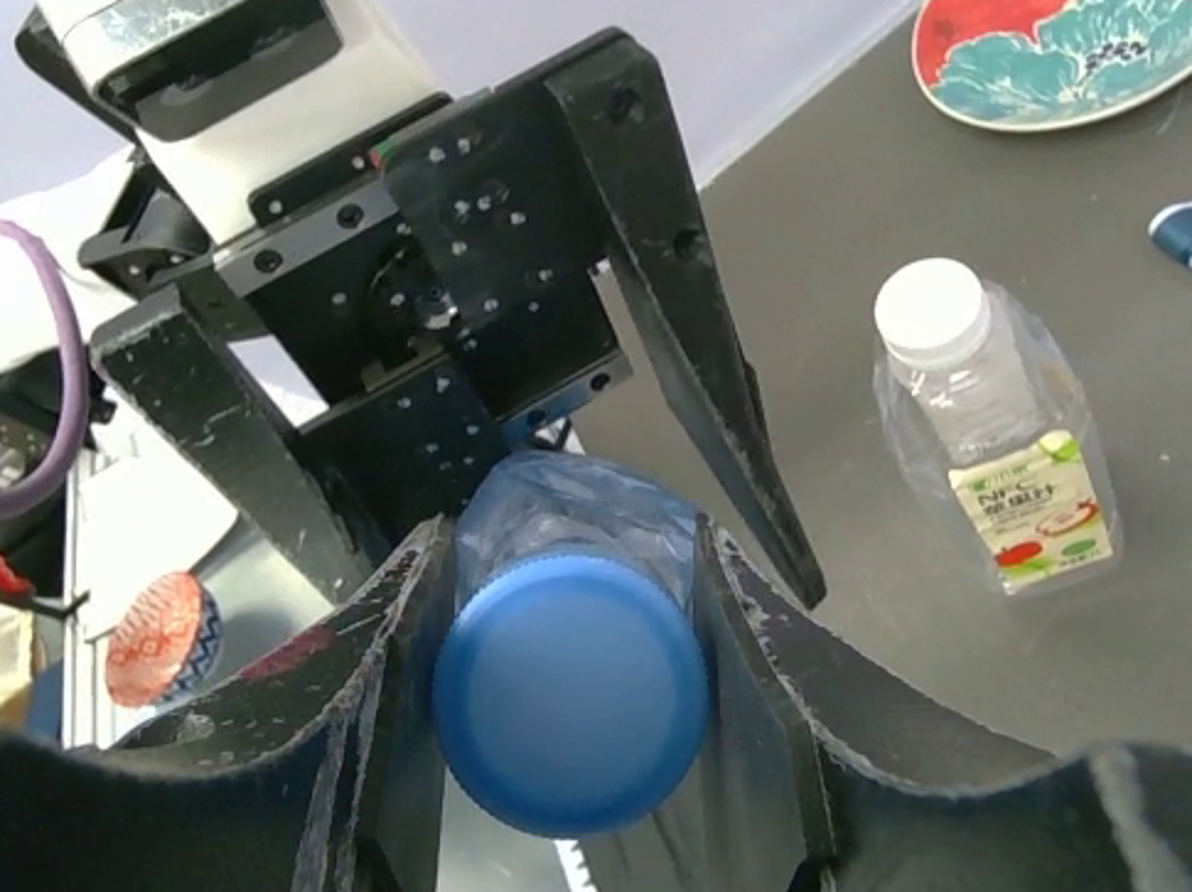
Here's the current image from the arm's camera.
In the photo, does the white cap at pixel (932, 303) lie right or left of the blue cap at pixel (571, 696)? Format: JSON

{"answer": "right"}

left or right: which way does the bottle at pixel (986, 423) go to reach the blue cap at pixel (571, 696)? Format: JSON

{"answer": "left"}

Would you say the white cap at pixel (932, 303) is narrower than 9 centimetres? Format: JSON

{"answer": true}

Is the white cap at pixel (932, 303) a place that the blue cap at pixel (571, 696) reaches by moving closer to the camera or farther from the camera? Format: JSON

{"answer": "farther"}

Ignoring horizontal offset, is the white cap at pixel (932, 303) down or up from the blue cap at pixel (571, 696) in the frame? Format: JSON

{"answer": "up"}

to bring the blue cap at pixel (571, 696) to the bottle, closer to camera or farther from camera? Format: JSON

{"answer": "farther"}

